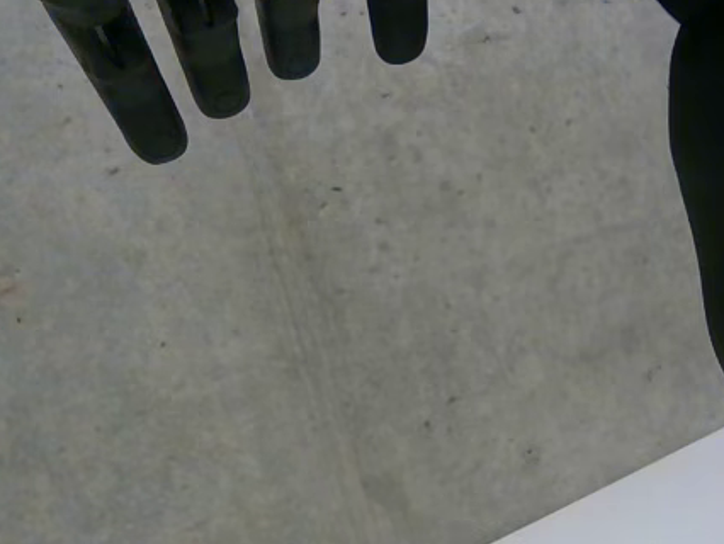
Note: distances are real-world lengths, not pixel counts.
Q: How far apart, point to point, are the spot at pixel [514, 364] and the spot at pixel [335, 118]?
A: Close to 34.3 cm.
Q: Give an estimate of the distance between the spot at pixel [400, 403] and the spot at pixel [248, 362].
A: Estimated: 16.7 cm.
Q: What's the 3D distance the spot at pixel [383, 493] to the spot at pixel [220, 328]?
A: That's roughly 24.2 cm.
